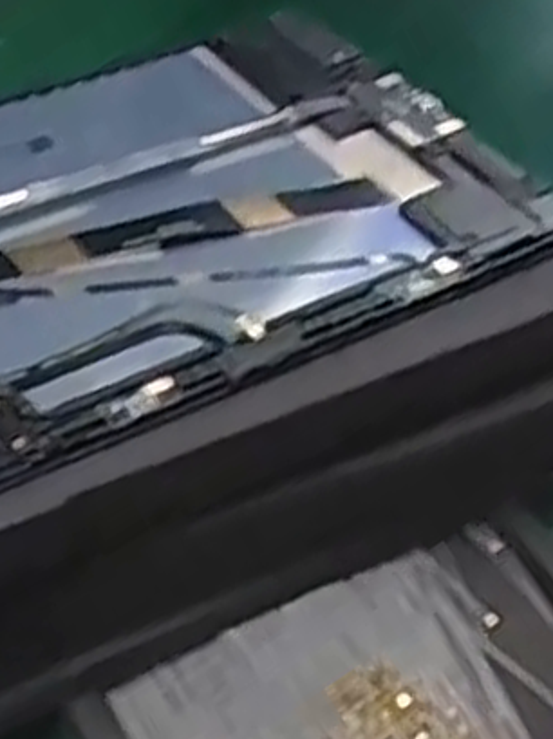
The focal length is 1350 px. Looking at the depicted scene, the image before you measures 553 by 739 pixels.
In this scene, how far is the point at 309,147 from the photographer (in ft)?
1.384

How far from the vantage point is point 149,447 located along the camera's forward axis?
1.077ft

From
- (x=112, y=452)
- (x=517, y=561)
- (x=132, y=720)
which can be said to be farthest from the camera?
(x=517, y=561)

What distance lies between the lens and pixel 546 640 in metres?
0.401

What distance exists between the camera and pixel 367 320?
367 millimetres

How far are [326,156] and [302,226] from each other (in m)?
0.038

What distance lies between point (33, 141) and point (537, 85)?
1.671ft

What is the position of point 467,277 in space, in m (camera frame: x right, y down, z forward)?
(0.054, -0.026, 0.386)

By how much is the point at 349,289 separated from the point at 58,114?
12.1 cm

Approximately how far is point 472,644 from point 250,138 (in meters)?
0.167

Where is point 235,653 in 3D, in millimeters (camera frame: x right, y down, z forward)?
(-11, 79, 379)

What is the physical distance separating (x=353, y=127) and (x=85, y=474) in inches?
6.57

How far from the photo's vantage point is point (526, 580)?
0.411m

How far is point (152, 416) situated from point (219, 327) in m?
0.037

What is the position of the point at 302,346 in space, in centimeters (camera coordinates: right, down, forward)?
(0.7, -0.6, 35.6)

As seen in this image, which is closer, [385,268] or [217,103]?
[385,268]

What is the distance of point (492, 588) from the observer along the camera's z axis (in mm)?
410

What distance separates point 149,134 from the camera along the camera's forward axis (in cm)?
41.8

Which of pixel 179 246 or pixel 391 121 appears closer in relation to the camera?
pixel 179 246

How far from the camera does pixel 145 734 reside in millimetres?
366

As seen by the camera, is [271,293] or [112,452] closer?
[112,452]

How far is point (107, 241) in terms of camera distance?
0.381m

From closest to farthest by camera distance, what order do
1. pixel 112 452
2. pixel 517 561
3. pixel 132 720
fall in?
pixel 112 452 < pixel 132 720 < pixel 517 561
